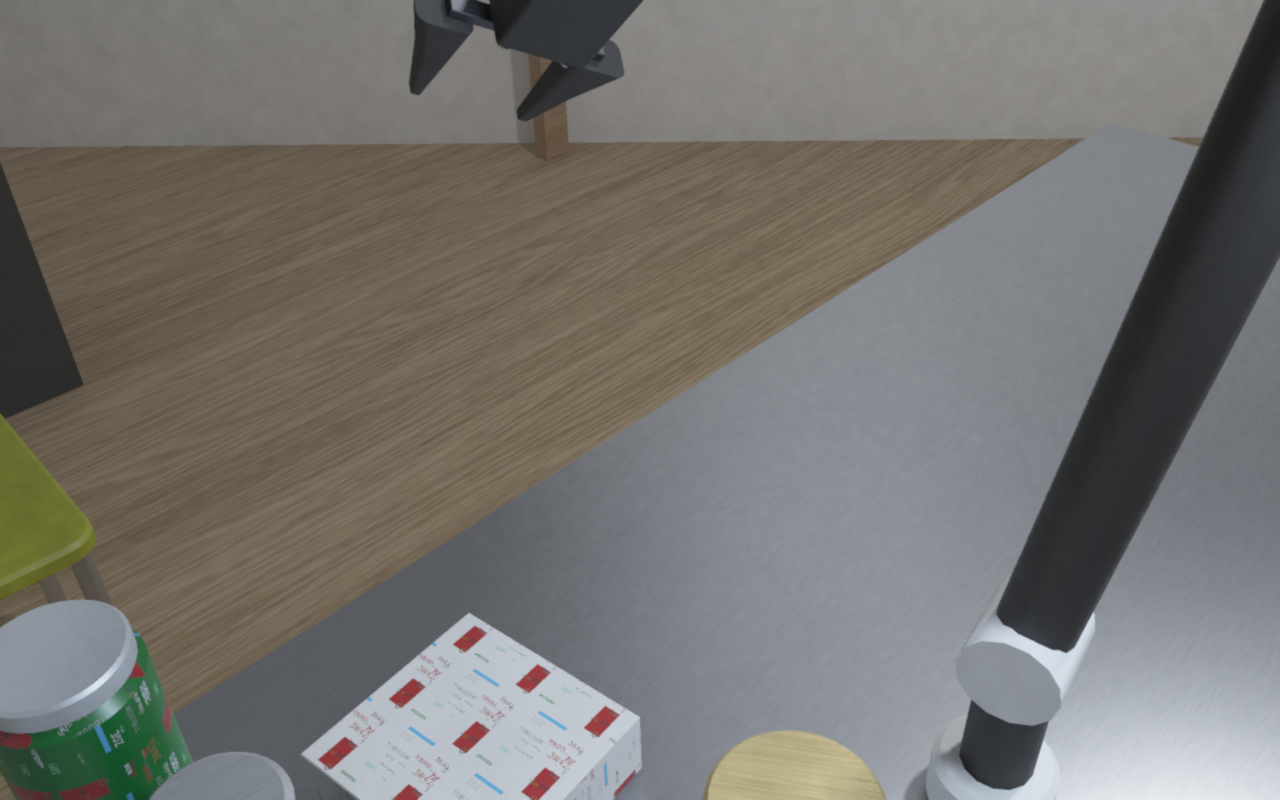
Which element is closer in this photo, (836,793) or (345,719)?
(836,793)

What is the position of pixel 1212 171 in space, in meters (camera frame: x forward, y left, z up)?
(0.399, -0.202, 0.081)

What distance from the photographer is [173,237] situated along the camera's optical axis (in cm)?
309.8

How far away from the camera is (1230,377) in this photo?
99.1 centimetres

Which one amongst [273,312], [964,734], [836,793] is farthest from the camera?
[273,312]

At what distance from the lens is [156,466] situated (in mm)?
2282

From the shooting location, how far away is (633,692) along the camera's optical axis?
2.367 feet

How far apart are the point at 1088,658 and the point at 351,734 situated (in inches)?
18.37

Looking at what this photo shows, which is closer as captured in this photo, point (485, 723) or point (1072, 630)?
point (1072, 630)

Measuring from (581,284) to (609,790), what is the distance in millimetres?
2259

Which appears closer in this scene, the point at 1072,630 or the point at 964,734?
the point at 1072,630

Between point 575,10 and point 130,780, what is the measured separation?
444 mm

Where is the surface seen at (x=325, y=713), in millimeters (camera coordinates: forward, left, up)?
(713, 199, -198)

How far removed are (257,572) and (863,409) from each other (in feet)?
4.633

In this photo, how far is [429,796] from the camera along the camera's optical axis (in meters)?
0.606

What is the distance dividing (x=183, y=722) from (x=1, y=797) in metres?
1.210

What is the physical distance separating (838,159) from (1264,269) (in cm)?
311.7

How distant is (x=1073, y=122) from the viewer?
3.492m

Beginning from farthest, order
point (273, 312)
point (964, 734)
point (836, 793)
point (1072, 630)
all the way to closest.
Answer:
point (273, 312) → point (964, 734) → point (1072, 630) → point (836, 793)

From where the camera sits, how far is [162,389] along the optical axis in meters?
2.504

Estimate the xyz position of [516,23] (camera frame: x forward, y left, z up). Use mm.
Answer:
(523, 57, 174)

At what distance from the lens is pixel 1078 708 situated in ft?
2.311

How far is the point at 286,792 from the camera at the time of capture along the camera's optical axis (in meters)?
0.539
